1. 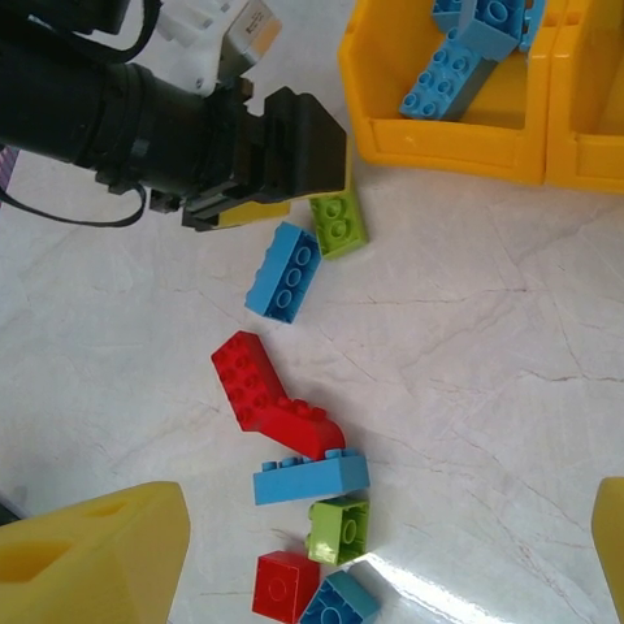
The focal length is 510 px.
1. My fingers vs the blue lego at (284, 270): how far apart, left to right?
left by 2.6 in
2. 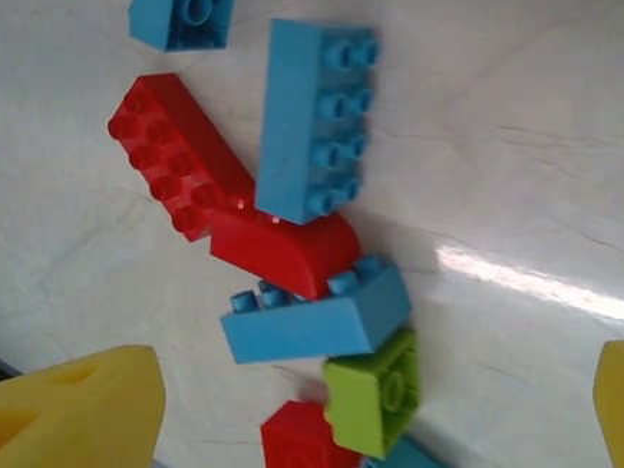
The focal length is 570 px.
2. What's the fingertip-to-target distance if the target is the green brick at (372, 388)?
3.8 in
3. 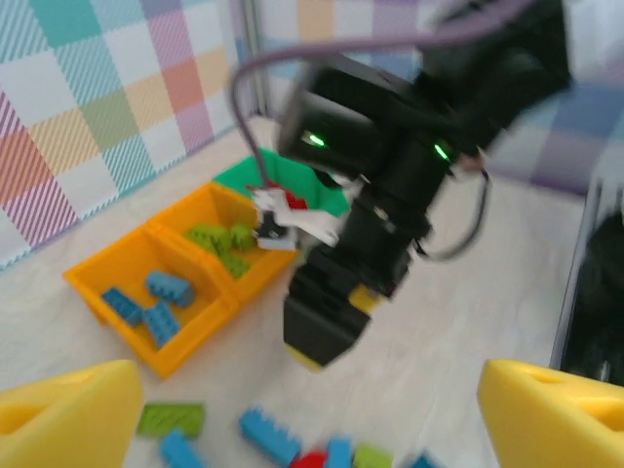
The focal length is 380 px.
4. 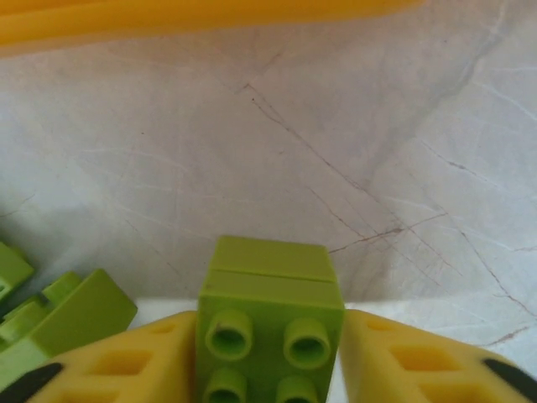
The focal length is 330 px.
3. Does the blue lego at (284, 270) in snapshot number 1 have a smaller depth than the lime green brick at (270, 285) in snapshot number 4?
no
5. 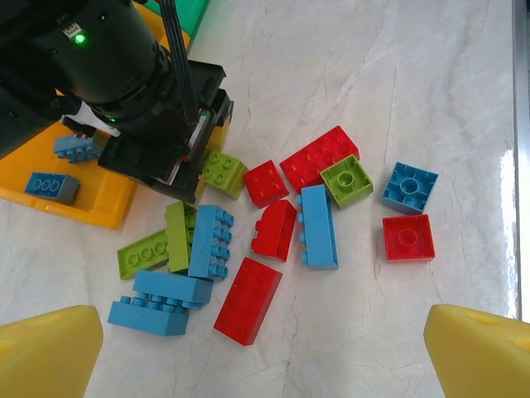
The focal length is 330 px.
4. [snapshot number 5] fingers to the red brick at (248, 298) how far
7.0 in
